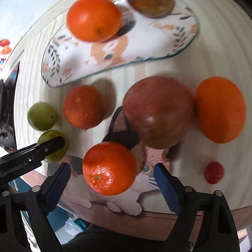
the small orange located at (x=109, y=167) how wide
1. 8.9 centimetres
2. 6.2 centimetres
2
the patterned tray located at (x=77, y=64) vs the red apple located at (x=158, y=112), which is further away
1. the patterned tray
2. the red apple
1
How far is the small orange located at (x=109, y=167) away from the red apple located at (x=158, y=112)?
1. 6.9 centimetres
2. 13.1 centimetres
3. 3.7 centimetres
1
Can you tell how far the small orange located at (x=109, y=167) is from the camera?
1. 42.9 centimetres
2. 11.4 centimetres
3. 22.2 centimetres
2
